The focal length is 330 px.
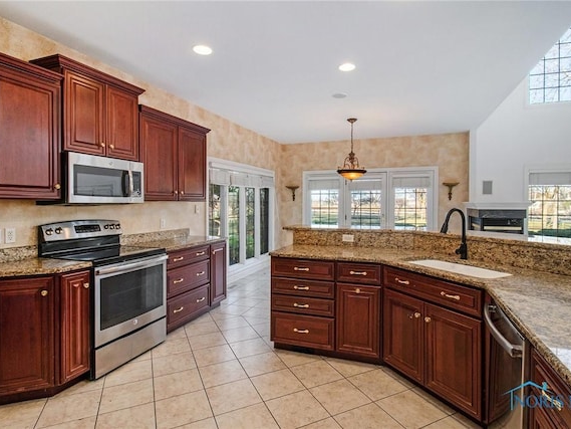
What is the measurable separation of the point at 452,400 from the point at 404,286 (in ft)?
2.48

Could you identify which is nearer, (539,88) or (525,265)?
(525,265)

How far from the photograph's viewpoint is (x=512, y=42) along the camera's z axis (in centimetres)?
273

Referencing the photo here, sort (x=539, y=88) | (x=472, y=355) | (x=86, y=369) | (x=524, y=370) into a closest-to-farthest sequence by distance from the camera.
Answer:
1. (x=524, y=370)
2. (x=472, y=355)
3. (x=86, y=369)
4. (x=539, y=88)

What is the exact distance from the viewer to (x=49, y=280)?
7.45 ft

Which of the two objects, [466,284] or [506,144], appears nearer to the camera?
[466,284]

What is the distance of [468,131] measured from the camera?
19.3ft

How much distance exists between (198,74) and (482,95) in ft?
11.0

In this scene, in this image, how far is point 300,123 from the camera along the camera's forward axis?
5456mm

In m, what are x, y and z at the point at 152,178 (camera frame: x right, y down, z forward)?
(-1.36, -0.37, 3.46)

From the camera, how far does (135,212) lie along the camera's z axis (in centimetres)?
359

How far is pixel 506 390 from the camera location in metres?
1.59

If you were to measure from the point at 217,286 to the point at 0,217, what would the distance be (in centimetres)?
227

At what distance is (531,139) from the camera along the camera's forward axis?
576cm

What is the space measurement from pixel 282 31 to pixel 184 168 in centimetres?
196

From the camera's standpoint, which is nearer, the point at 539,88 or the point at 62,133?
the point at 62,133

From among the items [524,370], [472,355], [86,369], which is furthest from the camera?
[86,369]

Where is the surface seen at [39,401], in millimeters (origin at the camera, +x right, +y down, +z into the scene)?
(-1650, 1255, 2296)

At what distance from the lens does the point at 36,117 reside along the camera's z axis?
2408mm

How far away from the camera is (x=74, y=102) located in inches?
104

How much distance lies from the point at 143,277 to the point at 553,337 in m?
2.80

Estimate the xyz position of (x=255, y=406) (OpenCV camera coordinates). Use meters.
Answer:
(-0.20, 1.27, 2.22)

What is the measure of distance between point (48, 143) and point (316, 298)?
2.37 meters
